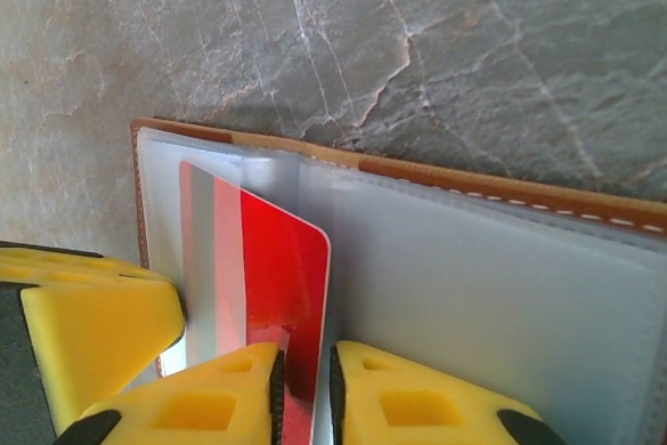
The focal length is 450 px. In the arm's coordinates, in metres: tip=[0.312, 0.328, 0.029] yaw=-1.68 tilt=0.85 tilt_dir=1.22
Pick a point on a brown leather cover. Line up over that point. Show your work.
Brown leather cover: at (645, 217)
Spot straight below the gripper: (308, 361)
Offset right in the picture ≈ 0.050 m
Offset up in the picture ≈ 0.041 m
Picture right, in the arm's axes = (cos(yaw), sin(yaw)) = (cos(-1.68), sin(-1.68)) = (-0.109, -0.994)
Picture up, in the arm's axes = (-sin(yaw), cos(yaw)) = (0.994, -0.109)
Move = offset right × picture right + offset up × picture up = 0.050 × (-0.109, -0.994) + 0.041 × (0.994, -0.109) = (0.035, -0.054) m
New position = tip + move = (0.312, 0.328) + (0.035, -0.054) = (0.347, 0.274) m
Distance to move = √(0.035² + (-0.054)²) = 0.064 m
Lined up before moving (within 0.02 m)? 0.064 ≥ 0.02, so no
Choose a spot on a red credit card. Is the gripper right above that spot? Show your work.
Red credit card: at (254, 260)
Spot straight below the gripper: (308, 361)
Offset right in the picture ≈ -0.013 m
Offset up in the picture ≈ 0.019 m
Picture right, in the arm's axes = (cos(yaw), sin(yaw)) = (cos(-1.68), sin(-1.68)) = (-0.109, -0.994)
Picture up, in the arm's axes = (-sin(yaw), cos(yaw)) = (0.994, -0.109)
Move = offset right × picture right + offset up × picture up = -0.013 × (-0.109, -0.994) + 0.019 × (0.994, -0.109) = (0.020, 0.011) m
New position = tip + move = (0.312, 0.328) + (0.020, 0.011) = (0.332, 0.339) m
Distance to move = √(0.020² + 0.011²) = 0.023 m
Lined up (within 0.02 m)? 0.023 ≥ 0.02, so no
